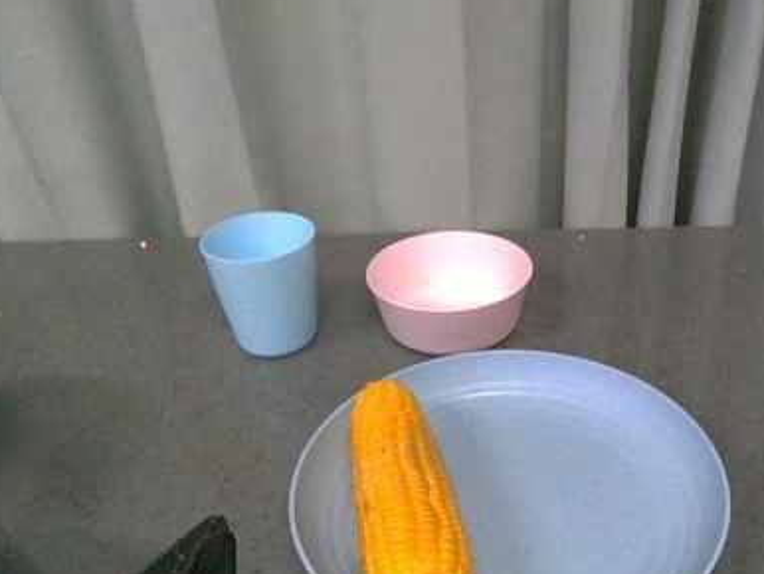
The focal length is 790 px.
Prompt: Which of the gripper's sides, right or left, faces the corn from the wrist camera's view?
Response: left

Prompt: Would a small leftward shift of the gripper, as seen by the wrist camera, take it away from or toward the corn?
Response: toward

